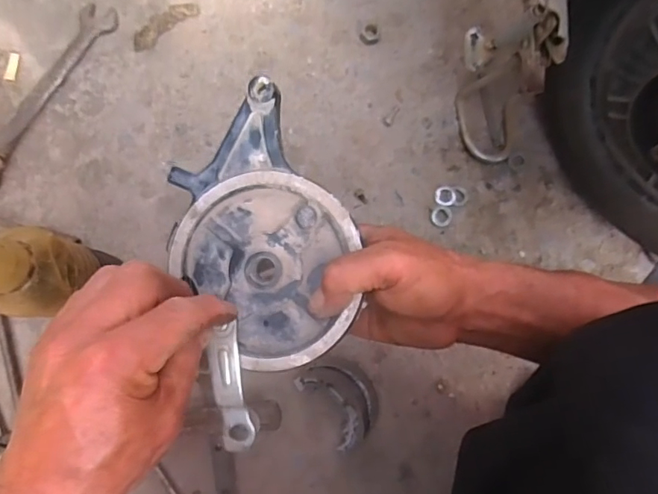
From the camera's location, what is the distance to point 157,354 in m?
0.245

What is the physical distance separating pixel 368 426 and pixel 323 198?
1.103 feet

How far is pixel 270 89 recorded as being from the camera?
31.6 centimetres

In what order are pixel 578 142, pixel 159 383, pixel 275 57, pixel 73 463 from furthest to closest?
1. pixel 275 57
2. pixel 578 142
3. pixel 159 383
4. pixel 73 463

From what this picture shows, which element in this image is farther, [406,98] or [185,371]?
[406,98]

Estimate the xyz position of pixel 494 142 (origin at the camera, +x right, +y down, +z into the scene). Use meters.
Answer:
(0.205, -0.130, 0.622)

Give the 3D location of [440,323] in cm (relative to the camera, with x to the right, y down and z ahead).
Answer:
(6.9, 4.7, 30.9)

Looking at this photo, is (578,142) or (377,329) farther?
(578,142)

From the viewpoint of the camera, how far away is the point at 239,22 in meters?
0.640

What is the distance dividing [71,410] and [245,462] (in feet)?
1.198

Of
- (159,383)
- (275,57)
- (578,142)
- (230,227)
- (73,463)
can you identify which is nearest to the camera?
(73,463)

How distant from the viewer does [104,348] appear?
234 millimetres

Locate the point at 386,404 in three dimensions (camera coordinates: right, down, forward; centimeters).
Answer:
(6.6, 17.8, 56.9)

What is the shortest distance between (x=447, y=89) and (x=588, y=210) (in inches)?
9.04

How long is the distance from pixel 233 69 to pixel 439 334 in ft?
1.522

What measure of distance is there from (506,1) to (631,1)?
0.223 m

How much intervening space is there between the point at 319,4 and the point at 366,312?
1.540ft

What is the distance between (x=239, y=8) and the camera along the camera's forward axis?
0.644 m

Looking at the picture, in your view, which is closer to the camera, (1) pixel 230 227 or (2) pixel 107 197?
(1) pixel 230 227

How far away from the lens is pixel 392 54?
63.7 cm

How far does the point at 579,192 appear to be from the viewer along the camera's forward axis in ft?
2.009

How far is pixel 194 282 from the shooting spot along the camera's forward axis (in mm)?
327

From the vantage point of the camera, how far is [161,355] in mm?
246
